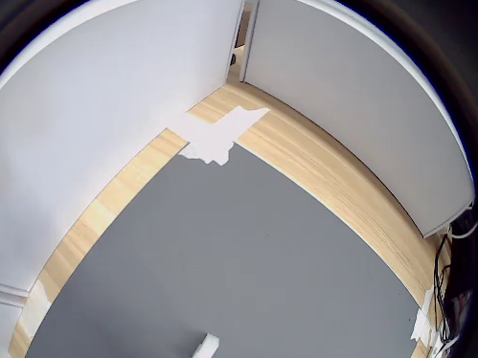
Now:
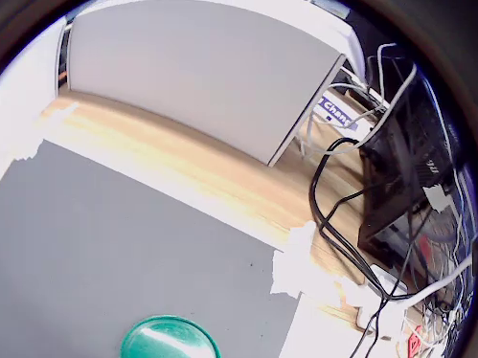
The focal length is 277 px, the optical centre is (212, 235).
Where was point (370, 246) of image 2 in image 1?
[447, 305]
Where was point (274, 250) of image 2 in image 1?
[418, 307]
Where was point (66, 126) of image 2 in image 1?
[266, 137]
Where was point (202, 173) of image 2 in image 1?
[396, 240]
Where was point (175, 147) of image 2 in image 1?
[381, 208]
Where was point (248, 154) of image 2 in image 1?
[415, 224]
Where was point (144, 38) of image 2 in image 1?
[379, 88]
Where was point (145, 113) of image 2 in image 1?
[351, 156]
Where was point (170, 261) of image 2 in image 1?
[376, 319]
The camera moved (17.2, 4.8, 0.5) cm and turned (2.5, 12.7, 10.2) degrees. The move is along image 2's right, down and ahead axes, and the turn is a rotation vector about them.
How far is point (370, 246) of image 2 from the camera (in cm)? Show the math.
Same point in image 1: (447, 305)
Lens distortion: too large to triangulate
Depth by eye ≈ 28.3 cm
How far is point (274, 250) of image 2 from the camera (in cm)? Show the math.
Same point in image 1: (418, 307)
Lens distortion: too large to triangulate
Depth by eye ≈ 26.6 cm
